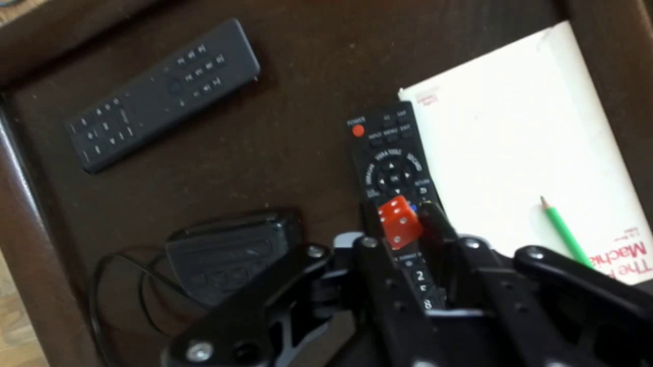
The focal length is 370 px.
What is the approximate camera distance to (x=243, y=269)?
0.273 metres

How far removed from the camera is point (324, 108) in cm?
29.9

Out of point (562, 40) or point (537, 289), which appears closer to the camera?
point (537, 289)

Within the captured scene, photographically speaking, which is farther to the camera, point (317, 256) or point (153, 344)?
point (153, 344)

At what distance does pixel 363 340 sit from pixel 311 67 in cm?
24.9

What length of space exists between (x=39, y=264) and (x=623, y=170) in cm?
46.5

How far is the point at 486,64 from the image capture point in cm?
27.5

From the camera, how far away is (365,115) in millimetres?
276

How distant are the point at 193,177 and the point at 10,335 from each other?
8.22 inches

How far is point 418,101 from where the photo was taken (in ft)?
0.930

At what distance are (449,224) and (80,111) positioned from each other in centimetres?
33.3

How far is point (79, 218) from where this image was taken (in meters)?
0.337

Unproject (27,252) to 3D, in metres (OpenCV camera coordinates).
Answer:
(-0.258, 0.057, 0.320)

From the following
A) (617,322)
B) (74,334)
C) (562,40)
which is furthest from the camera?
(74,334)

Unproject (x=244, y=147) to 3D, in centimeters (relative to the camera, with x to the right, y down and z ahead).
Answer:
(-7.1, -3.2, 31.1)

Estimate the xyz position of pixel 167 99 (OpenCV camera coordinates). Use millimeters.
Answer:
(-127, -67, 294)

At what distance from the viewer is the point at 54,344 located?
314 mm

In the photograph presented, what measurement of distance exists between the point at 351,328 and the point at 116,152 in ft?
0.795

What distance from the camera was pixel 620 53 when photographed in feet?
0.815

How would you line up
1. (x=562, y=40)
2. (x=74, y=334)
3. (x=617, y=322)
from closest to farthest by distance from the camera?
(x=617, y=322) < (x=562, y=40) < (x=74, y=334)

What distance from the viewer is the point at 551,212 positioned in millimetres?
269

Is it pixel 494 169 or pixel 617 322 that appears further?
pixel 494 169

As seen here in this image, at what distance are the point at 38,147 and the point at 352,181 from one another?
11.25 inches
